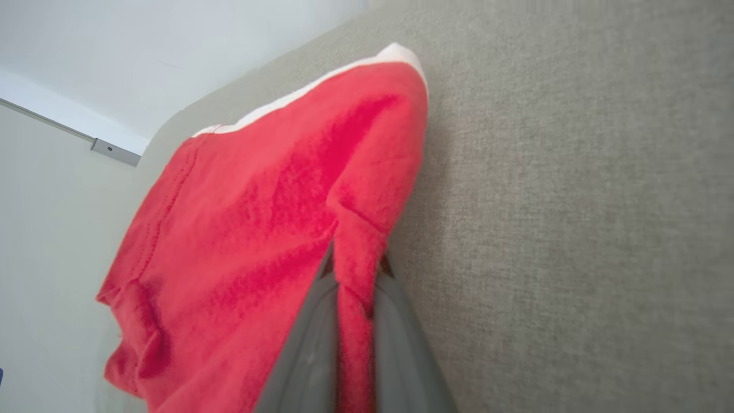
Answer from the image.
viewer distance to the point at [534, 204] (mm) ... 101
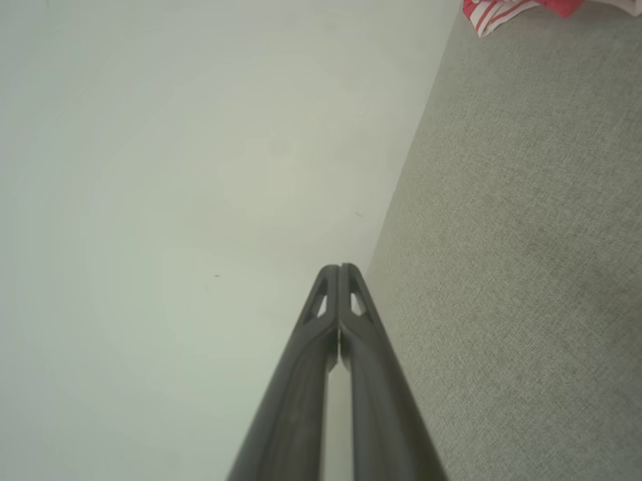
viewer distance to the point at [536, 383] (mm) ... 160
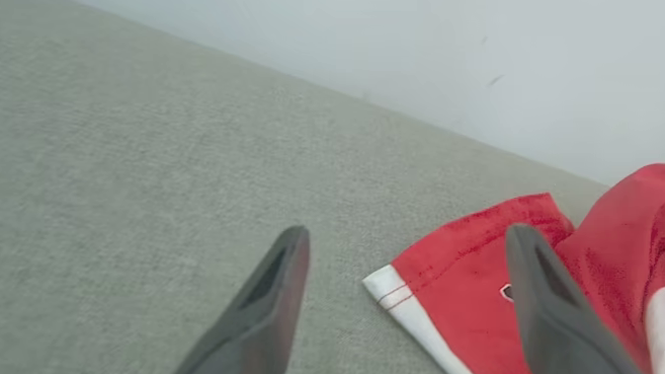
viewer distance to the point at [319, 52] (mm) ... 511
